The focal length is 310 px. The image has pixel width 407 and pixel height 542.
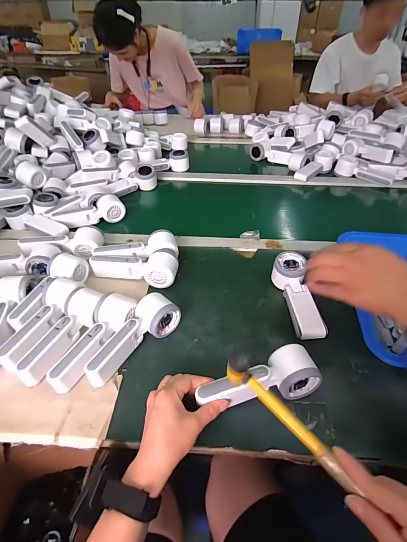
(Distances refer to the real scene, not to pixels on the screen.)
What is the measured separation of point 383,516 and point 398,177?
914 mm

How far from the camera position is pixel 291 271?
562mm

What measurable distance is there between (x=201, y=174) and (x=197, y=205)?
0.116m

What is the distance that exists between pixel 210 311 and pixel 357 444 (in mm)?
283

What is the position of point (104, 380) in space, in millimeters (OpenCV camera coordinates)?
(-139, 154, 440)

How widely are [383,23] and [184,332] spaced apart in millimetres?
1808

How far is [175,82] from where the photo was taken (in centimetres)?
158.9

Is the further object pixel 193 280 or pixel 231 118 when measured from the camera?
pixel 231 118

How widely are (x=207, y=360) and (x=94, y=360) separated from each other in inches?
6.55

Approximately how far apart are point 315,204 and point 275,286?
0.626m

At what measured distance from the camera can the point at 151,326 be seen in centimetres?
48.8

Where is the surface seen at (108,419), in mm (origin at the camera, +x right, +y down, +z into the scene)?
(-126, 197, 413)

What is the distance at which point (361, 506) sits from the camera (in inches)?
11.38

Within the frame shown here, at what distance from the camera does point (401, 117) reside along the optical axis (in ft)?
4.351

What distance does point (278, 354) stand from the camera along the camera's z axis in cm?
43.0

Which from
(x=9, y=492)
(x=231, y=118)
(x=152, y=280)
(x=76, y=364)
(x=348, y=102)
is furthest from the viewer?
(x=348, y=102)

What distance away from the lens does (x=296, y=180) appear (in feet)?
3.071

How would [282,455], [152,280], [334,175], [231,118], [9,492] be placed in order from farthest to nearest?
[231,118]
[334,175]
[9,492]
[152,280]
[282,455]

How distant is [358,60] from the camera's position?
1606 mm

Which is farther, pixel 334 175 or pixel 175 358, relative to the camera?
pixel 334 175

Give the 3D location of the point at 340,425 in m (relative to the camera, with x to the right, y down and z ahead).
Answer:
(0.179, 0.202, 0.408)

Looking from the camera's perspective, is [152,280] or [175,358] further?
[152,280]

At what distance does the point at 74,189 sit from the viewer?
2.781 feet
